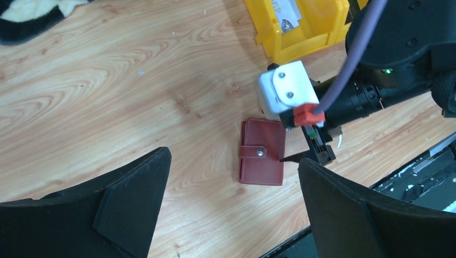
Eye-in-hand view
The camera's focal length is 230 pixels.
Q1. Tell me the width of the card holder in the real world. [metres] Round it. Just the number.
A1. 0.07

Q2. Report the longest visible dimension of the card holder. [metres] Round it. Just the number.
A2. 0.11

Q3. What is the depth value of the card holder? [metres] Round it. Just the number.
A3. 0.37

